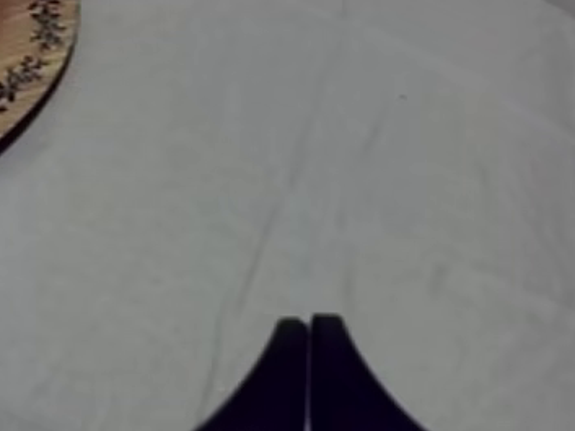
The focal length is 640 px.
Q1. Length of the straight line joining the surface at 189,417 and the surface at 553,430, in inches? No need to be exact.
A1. 7 in.

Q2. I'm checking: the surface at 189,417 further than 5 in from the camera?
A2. Yes.

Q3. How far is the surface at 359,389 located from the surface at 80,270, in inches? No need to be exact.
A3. 8 in.

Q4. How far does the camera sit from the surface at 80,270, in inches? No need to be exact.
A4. 11 in.

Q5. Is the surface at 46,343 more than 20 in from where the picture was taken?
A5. No.

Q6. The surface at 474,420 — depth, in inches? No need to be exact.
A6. 11 in.

